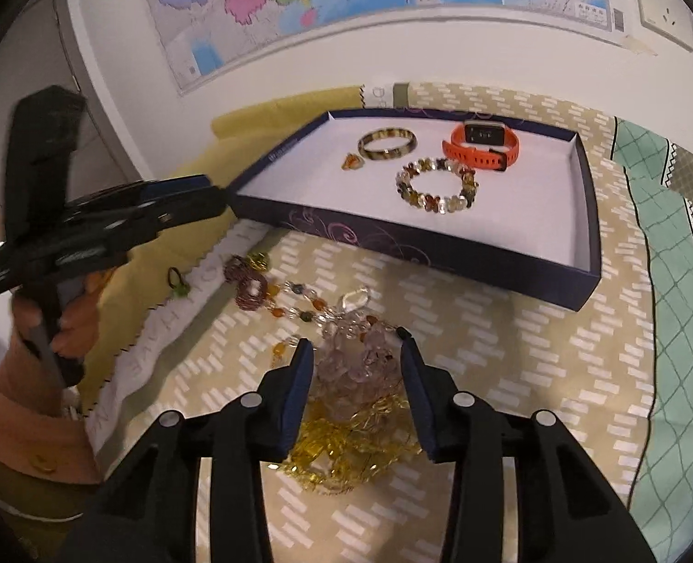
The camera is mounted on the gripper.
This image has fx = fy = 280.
Please report the distance between the lens and the beige patterned cloth @ (514, 371). Roughly is fine.
Answer: It's 11 centimeters away.
Please report the distance between the lens and point (505, 366). Roughly is fine.
Answer: It's 11 centimeters away.
Please report the distance between the lens and the dark blue tray @ (587, 219). Roughly is fine.
Answer: It's 13 centimeters away.
Please report the distance between the lens and point (266, 456). Roughly is fine.
Answer: It's 6 centimeters away.
Please report the distance between the lens and point (228, 303). Roughly is fine.
Answer: It's 19 centimeters away.
